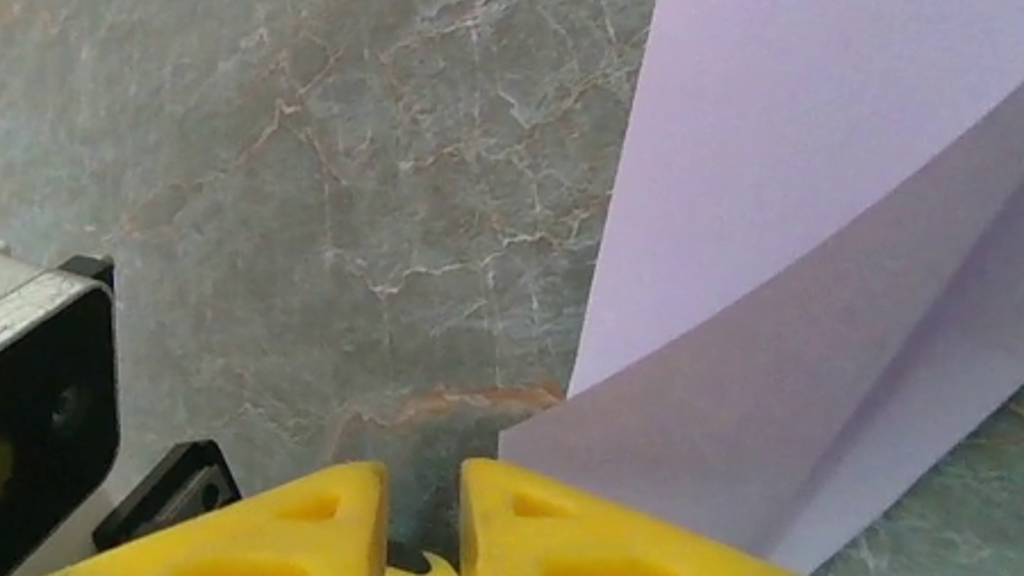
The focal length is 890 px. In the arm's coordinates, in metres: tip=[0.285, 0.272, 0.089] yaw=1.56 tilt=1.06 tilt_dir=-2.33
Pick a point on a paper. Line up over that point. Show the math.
Paper: at (877, 196)
Going straight down, the gripper lands at: (779, 451)
Error right in the picture ≈ 0.017 m
Error up in the picture ≈ 0.036 m
Picture right, in the arm's axes = (cos(yaw), sin(yaw)) = (cos(1.56), sin(1.56)) = (0.011, 1.000)
Picture up, in the arm's axes = (-sin(yaw), cos(yaw)) = (-1.000, 0.011)
Move = error right * picture right + error up * picture up = 0.017 * (0.011, 1.000) + 0.036 * (-1.000, 0.011) = (-0.036, 0.017) m
Target = tip + move = (0.285, 0.272) + (-0.036, 0.017) = (0.249, 0.289) m
Distance to move = sqrt((-0.036)^2 + 0.017^2) = 0.040 m
Lined up before moving (within 0.02 m)? 0.040 >= 0.02, so no
